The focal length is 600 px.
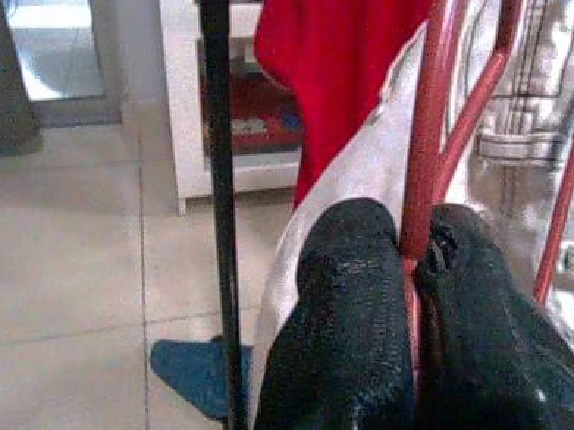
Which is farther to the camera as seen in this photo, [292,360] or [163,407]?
[163,407]

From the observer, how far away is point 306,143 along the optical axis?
75.7 centimetres

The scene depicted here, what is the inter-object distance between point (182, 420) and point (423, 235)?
977 mm

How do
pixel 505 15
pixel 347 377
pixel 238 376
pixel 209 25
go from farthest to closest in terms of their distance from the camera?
pixel 238 376, pixel 209 25, pixel 505 15, pixel 347 377

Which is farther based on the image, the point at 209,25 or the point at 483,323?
the point at 209,25

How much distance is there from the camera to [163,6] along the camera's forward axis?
1.06m

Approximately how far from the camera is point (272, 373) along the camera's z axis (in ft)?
0.23

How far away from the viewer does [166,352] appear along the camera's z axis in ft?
3.50

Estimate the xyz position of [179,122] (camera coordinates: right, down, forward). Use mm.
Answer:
(-205, -180, 1189)

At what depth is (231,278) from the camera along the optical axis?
2.437 ft

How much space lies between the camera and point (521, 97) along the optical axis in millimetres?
235

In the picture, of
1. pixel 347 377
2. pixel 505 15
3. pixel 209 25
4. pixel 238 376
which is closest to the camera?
pixel 347 377

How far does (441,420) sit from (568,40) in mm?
207

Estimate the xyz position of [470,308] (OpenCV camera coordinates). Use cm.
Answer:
(2.1, 1.1, 6.7)

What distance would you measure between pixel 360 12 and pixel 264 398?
614mm

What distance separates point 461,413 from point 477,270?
18 mm

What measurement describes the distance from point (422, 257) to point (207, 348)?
3.353ft

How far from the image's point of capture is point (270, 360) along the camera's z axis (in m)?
0.07

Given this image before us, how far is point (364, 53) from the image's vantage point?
2.115 ft

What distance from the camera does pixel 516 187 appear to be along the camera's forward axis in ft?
0.80

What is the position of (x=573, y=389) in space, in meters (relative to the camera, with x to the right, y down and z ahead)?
(0.030, 0.018, 0.061)

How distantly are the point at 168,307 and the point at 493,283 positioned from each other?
1.12 meters

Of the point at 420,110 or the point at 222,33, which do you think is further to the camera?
the point at 222,33
